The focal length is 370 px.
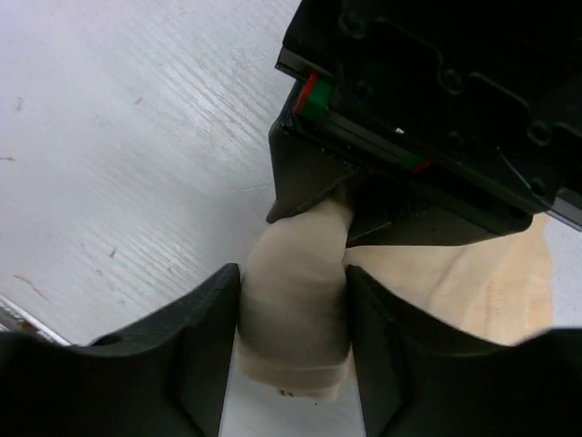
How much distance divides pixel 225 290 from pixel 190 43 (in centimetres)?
11.3

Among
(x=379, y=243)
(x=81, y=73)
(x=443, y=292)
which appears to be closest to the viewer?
(x=379, y=243)

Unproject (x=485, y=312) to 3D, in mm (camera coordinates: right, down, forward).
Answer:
(95, 46, 181)

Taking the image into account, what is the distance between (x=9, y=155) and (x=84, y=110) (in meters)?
0.036

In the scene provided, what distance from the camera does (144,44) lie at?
0.160m

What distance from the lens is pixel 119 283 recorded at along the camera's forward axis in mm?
161

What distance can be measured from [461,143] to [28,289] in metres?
0.174

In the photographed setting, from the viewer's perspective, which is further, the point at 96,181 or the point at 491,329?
the point at 491,329

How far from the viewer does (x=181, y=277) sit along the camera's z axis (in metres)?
0.164

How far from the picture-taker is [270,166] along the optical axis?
0.168m

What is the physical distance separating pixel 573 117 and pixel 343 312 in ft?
0.220

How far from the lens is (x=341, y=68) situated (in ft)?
0.222

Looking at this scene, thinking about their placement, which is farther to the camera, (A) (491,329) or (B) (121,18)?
(A) (491,329)

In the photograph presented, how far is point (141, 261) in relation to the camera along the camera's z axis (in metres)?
0.162

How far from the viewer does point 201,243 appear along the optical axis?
6.49 inches

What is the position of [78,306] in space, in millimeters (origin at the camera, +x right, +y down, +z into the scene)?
(-92, 38, 160)

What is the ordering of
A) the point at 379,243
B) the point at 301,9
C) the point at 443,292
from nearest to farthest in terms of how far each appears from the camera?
the point at 301,9, the point at 379,243, the point at 443,292

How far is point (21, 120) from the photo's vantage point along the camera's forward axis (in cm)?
15.5

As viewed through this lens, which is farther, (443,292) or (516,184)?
(443,292)

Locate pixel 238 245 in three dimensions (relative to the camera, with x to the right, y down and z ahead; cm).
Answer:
(-2.3, 1.2, 16.7)

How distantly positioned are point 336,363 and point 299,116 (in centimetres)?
8.6

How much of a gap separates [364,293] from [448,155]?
0.054 m

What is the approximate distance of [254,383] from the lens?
0.552 ft
